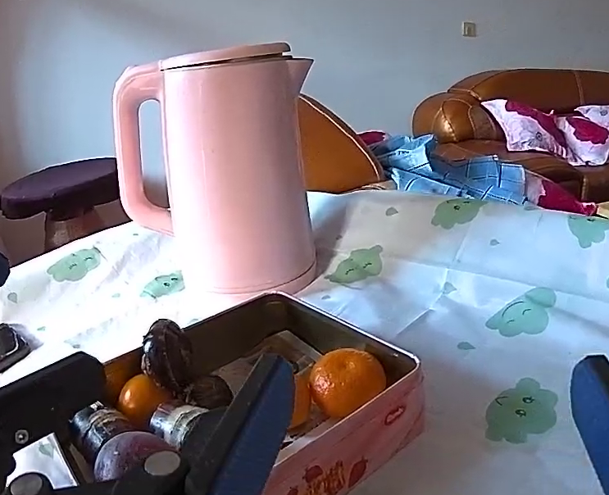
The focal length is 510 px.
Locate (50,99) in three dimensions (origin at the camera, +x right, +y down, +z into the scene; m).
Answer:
(-1.300, -0.691, 2.199)

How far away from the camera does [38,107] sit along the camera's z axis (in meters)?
2.193

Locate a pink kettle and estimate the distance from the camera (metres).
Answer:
(228, 175), 0.428 metres

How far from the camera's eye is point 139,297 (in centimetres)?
49.0

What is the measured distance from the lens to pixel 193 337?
34.5 centimetres

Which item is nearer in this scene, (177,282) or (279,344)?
(279,344)

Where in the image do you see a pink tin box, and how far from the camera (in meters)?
(334, 474), 0.239 meters

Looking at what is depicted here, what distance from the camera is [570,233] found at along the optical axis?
0.404 metres

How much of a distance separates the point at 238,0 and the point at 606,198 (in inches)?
82.47

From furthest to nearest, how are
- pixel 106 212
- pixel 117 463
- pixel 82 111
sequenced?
pixel 82 111
pixel 106 212
pixel 117 463

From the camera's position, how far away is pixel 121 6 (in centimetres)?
216.4

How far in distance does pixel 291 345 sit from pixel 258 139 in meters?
0.172

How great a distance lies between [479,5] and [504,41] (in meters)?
0.294

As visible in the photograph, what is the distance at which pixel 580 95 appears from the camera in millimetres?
2710

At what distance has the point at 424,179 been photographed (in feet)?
4.466

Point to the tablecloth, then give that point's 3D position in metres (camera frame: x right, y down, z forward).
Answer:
[506,323], at (0.162, 0.063, 0.382)

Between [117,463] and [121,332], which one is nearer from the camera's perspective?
[117,463]

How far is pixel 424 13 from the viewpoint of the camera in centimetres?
260.2

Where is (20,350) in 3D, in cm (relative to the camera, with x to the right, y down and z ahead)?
(-26.1, 9.1, 39.6)

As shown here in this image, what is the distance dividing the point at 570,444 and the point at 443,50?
111.45 inches
